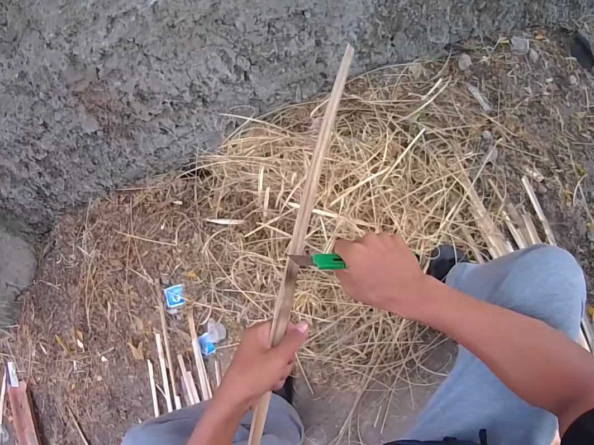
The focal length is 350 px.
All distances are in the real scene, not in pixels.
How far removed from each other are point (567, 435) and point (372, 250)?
301 millimetres

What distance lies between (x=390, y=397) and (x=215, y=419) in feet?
1.776

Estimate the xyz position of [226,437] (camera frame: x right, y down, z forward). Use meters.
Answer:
(-0.082, 0.236, 0.321)

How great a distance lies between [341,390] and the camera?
0.744 metres

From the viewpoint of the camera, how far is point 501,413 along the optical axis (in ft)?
1.049

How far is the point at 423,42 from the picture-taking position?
0.959m

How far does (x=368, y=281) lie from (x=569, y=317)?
251mm

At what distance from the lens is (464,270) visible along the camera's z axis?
712mm

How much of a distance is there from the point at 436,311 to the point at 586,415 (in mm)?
206

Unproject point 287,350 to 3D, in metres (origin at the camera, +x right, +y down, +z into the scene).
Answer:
(-0.012, 0.145, 0.371)

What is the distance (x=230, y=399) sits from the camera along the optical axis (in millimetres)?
319

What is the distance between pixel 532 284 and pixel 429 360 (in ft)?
1.633

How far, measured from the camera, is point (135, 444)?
13.16 inches

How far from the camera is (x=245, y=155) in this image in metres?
0.881

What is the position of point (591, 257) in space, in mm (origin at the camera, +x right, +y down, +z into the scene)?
(808, 100, 691)

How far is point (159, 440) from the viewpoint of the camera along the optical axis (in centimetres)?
33.6

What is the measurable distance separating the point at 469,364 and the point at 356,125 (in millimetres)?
770

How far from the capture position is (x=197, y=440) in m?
0.308
